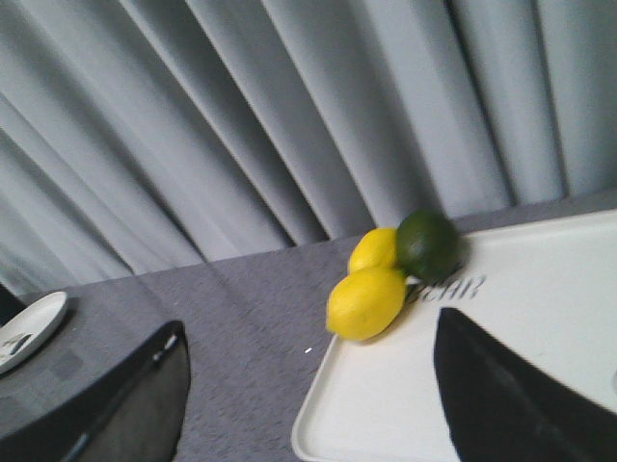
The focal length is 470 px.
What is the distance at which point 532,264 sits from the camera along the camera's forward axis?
17.96 inches

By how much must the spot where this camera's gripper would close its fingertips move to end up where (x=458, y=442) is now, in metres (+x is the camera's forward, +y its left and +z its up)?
(-0.016, -0.029, -0.015)

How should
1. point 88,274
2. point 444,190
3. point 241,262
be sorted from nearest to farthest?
1. point 444,190
2. point 241,262
3. point 88,274

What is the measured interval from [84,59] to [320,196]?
360 millimetres

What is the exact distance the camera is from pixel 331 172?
650 mm

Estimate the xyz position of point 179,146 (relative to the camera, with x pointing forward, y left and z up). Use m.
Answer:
(0.676, 0.179, 0.104)

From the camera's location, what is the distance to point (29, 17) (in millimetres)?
638

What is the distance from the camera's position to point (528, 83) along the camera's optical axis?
0.46m

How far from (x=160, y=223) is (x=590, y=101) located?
64.5cm

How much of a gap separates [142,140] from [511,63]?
19.42 inches

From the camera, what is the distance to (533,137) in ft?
1.61

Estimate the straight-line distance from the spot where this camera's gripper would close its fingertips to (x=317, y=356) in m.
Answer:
0.41

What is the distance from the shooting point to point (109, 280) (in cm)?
102.4

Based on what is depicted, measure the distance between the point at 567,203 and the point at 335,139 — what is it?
26.4cm

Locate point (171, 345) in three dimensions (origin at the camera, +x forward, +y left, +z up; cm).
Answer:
(9.8, 2.8, -2.6)

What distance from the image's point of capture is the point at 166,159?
27.53 inches

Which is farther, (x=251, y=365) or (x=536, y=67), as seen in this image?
(x=251, y=365)

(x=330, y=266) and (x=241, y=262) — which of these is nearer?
(x=330, y=266)

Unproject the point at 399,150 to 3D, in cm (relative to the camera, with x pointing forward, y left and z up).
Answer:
(60.3, -11.9, 8.8)

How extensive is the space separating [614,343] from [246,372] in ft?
1.20

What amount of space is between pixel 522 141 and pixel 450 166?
80mm

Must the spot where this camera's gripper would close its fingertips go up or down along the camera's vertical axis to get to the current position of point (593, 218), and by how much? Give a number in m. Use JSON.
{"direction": "up", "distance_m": 0.033}

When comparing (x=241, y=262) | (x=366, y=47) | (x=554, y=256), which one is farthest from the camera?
(x=241, y=262)

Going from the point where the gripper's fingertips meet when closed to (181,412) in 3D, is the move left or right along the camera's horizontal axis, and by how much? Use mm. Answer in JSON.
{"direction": "left", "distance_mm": 30}

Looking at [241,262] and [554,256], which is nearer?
[554,256]

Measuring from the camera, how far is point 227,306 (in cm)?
68.8

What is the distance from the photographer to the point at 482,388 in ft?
0.28
